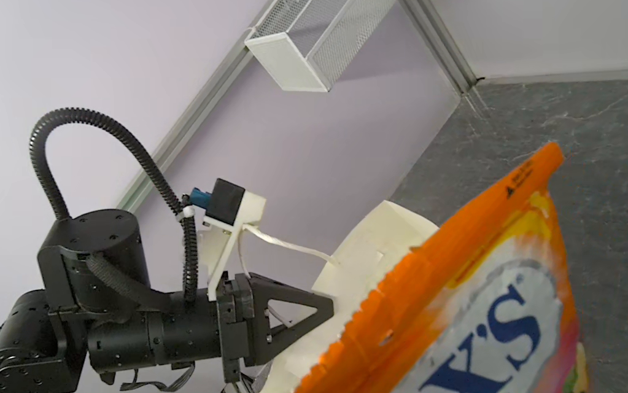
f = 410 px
How far off is the spot at (199, 142) from the spot at (24, 50) in cm? Number only. Answer: 27.7
Compute the depth of the spot at (474, 186) in camera coordinates. Report lengths in cm. Number only. Answer: 72.1
Determine whether the spot at (196, 256) is positioned at a distance of less than 56 centimeters from the camera. (Y/N) Answer: Y
Camera-wise, the spot at (199, 142) or the spot at (24, 50), which is closer? Answer: spot at (24, 50)
how far is the spot at (474, 186) from the spot at (2, 262) in real life
Report lengths in cm. Number only. Answer: 75.7
depth of the spot at (312, 312)
Report lengths in cm. Number only. Answer: 37.7
What's the camera depth reading for the spot at (2, 262) in cm? Number only. Answer: 57.0
